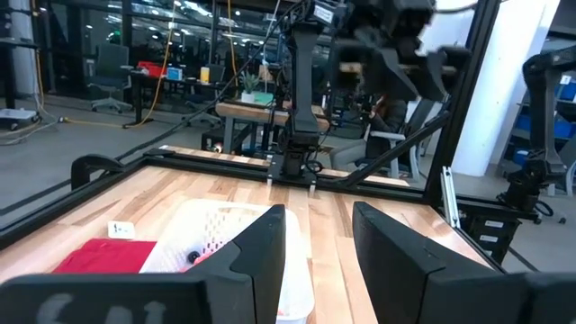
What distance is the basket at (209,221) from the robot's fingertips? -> 13.4 in
